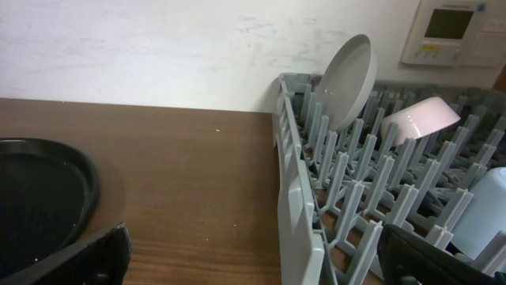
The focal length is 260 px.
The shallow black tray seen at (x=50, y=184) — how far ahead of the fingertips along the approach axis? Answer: 0.224 metres.
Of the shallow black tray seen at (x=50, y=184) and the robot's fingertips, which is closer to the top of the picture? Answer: The shallow black tray seen at (x=50, y=184).
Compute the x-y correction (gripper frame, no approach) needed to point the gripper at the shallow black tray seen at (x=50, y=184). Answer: Left by 0.282 metres; down by 0.131 metres.
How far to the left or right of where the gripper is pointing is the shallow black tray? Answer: Left by 0.282 metres.
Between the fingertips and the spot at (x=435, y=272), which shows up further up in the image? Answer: The fingertips.
